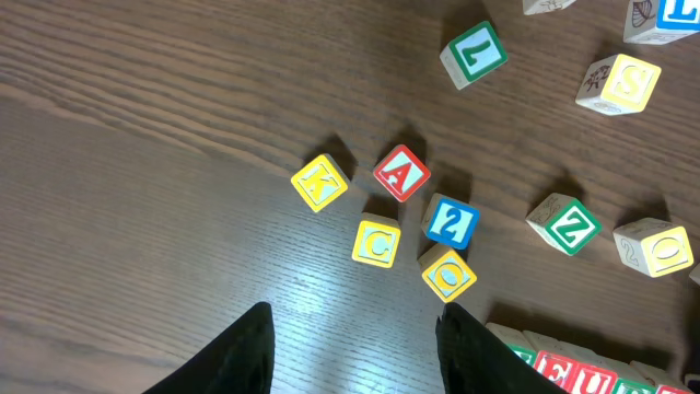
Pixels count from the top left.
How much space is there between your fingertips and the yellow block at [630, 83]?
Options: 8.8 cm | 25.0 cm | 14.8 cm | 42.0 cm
25.0 cm
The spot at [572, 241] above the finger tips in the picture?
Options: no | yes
yes
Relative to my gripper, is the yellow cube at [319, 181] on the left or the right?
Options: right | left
left
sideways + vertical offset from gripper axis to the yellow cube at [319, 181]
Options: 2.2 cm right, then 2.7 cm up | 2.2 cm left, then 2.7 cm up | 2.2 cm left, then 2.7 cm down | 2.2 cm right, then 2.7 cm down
2.2 cm left, then 2.7 cm down
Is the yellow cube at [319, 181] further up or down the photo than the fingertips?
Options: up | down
up
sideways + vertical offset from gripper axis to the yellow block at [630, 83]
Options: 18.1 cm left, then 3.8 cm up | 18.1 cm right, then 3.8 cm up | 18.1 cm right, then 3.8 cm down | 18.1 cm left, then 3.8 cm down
18.1 cm right, then 3.8 cm up
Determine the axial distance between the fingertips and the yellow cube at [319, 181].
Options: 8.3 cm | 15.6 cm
15.6 cm
